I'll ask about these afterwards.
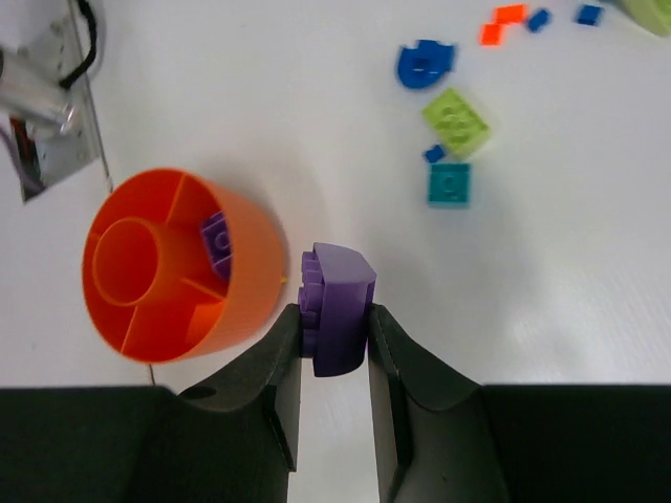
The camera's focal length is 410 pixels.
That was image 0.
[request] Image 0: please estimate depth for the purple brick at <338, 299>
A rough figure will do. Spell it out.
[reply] thirteen centimetres
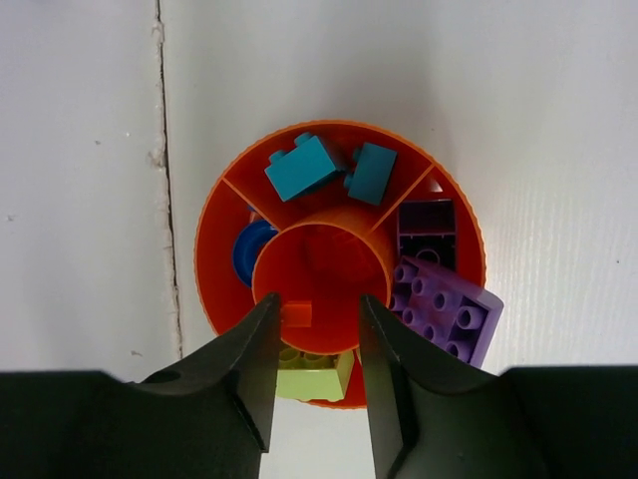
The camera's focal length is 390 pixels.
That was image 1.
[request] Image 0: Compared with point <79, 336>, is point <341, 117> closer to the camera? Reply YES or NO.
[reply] YES
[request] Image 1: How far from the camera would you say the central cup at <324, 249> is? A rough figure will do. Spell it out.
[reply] twenty-five centimetres
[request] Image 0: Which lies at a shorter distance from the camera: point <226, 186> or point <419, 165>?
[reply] point <419, 165>
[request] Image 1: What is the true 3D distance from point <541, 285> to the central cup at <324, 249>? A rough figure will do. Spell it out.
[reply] fifteen centimetres
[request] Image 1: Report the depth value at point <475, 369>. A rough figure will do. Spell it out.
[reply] eight centimetres
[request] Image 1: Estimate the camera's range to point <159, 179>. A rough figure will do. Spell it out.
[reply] thirty centimetres
